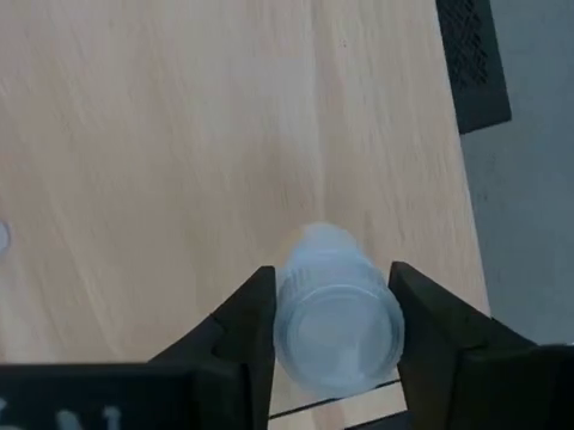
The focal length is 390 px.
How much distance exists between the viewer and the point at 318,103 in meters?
0.167

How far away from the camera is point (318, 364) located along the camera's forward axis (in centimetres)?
8.4

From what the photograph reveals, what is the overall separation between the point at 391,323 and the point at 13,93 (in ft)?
0.538

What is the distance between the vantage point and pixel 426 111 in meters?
0.173

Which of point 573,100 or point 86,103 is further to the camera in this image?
point 573,100

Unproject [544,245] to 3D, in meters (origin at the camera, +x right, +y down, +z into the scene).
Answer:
(0.782, 0.093, 1.178)

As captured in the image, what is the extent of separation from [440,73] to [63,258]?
0.955ft

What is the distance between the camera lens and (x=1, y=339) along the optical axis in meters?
0.301

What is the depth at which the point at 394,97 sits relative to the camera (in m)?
0.171

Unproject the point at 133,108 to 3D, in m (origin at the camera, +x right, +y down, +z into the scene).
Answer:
(-0.063, -0.044, 0.158)

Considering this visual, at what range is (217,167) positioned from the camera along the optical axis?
6.46 inches

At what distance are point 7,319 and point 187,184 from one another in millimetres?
243

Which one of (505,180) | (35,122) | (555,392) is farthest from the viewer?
(505,180)

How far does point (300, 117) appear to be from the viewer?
16.7 cm

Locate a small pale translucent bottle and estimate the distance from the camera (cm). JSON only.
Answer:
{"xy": [336, 323], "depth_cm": 8.3}

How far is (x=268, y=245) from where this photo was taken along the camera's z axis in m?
0.170

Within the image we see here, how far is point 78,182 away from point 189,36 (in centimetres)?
7.5

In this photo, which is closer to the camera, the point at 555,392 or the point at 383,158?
the point at 555,392
